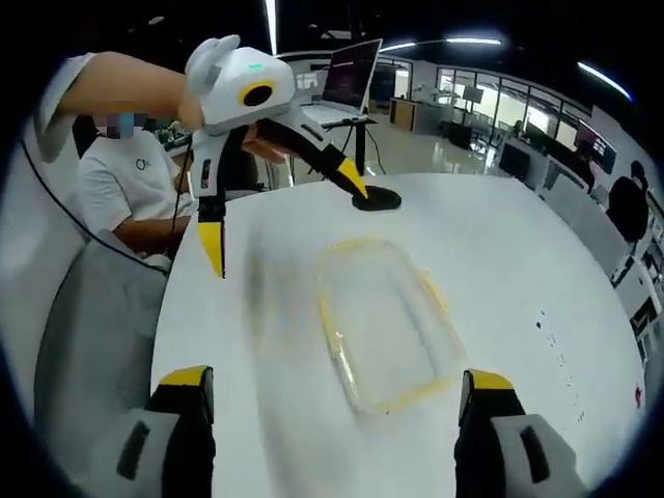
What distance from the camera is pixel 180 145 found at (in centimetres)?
135.0

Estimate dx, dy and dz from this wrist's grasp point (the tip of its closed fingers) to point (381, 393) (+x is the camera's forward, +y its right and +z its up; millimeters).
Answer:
(74, 40, -83)

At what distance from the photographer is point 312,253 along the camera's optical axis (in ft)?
1.144

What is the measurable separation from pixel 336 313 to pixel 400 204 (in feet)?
0.964

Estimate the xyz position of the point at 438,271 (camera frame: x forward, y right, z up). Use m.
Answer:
(0.315, 0.165, -0.011)

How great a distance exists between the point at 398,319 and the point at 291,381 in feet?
0.498

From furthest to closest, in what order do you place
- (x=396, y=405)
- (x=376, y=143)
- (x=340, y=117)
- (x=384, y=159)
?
(x=376, y=143) > (x=384, y=159) > (x=340, y=117) > (x=396, y=405)

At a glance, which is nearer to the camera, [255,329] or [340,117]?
[255,329]

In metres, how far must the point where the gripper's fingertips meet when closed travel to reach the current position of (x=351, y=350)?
0.120

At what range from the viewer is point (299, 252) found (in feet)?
1.152

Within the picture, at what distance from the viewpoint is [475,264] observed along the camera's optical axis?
32.2 centimetres

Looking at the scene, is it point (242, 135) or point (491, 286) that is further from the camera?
point (491, 286)

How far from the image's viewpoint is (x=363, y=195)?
0.220 meters

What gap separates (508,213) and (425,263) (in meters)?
0.374

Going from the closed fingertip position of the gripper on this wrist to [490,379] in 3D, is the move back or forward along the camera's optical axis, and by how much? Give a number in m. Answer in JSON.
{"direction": "back", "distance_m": 0.054}

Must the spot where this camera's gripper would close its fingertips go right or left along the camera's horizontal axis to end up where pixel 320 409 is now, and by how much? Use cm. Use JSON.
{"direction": "left", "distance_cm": 2.5}

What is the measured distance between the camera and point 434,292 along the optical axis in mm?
288

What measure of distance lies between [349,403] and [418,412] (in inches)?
3.03

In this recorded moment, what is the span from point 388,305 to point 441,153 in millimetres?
3814

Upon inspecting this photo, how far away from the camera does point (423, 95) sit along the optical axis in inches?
143.83

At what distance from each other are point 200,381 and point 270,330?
185 millimetres

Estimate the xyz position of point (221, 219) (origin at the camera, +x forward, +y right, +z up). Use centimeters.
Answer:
(16.1, -9.2, 3.7)

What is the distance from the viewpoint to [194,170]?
147 mm

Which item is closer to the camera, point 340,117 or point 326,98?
point 340,117

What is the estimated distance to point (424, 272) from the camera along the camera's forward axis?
0.315 metres

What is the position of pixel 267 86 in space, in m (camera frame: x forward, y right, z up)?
(0.115, -0.048, 0.131)

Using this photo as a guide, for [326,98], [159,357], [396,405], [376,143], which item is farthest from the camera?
[376,143]
